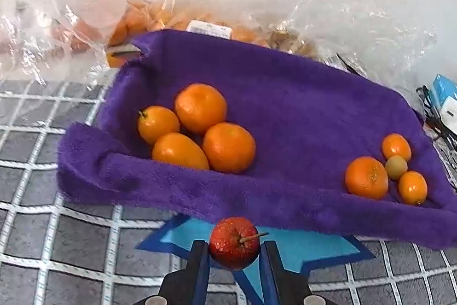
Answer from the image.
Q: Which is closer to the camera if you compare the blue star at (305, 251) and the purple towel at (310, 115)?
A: The blue star, by the look of it.
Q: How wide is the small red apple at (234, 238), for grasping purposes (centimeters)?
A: I'd estimate 2.1 cm.
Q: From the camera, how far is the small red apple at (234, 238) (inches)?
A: Approximately 4.4 in.
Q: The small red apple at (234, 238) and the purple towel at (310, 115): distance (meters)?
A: ~0.221 m
